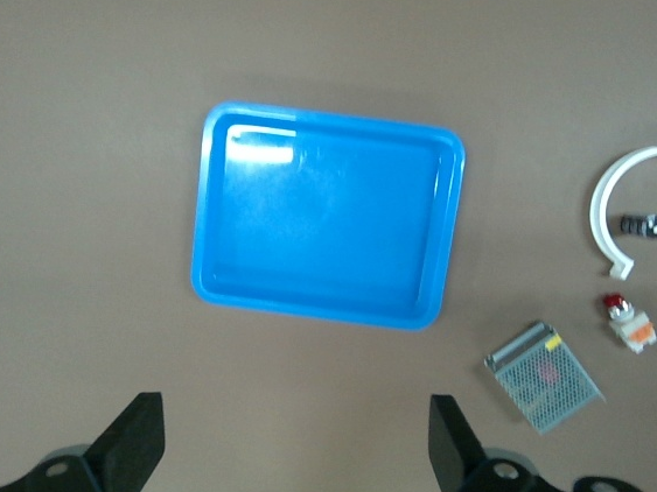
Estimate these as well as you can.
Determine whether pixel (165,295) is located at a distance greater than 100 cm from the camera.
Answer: No
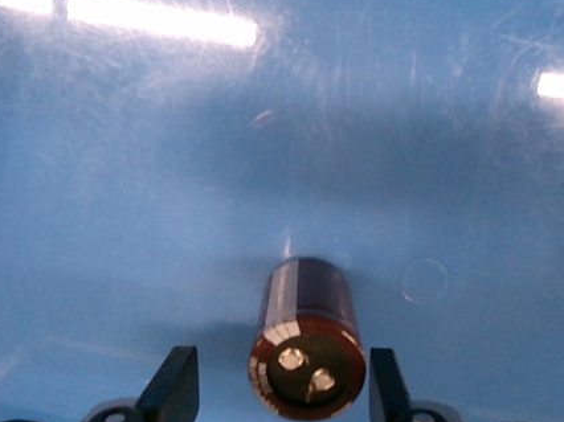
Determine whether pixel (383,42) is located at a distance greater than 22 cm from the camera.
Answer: No
